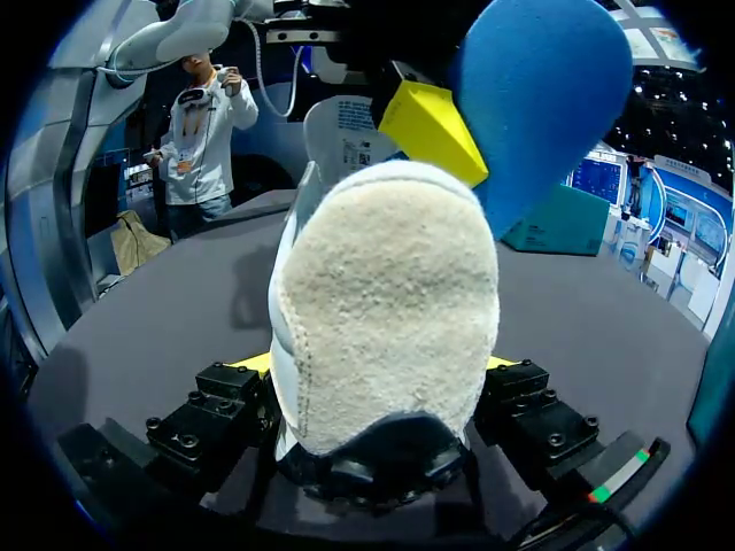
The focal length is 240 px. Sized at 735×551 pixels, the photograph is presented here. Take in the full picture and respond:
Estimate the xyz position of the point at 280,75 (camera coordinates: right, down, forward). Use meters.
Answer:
(-1.063, -2.192, 2.041)

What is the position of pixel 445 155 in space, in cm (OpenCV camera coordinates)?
(2.3, -3.4, 6.9)

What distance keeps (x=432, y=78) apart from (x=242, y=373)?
126 millimetres

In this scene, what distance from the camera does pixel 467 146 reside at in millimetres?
66

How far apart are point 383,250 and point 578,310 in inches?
11.88

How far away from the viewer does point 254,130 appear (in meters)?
2.20

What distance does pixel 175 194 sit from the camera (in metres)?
0.93

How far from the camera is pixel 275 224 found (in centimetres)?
44.2

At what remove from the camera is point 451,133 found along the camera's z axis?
65mm

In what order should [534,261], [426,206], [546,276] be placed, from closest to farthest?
[426,206] < [546,276] < [534,261]

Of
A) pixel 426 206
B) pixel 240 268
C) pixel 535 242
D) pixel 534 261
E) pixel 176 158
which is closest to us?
pixel 426 206

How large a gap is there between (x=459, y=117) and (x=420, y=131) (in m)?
0.01

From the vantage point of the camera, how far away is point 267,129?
2.21 m

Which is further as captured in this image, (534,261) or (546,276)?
(534,261)

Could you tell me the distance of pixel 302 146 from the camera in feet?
7.51

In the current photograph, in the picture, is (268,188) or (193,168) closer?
(193,168)

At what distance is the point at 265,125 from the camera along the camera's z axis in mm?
2192

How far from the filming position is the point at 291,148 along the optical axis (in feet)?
7.53

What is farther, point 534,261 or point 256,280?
point 534,261

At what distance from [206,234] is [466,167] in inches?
17.85

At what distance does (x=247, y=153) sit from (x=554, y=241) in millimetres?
2863

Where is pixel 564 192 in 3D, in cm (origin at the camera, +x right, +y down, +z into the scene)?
(35.6, -13.4, 33.4)

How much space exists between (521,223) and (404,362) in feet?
1.40
